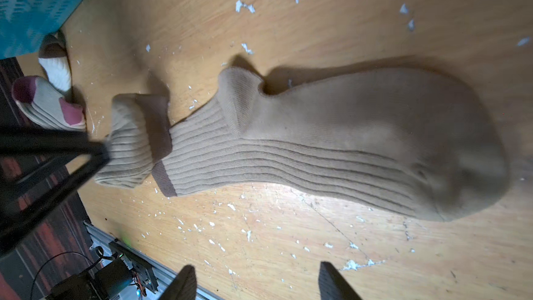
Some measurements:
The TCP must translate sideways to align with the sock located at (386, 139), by 7.5 centimetres right.
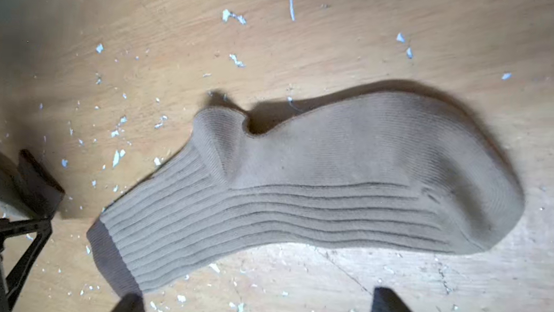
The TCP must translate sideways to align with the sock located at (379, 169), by 6.4 centimetres right.
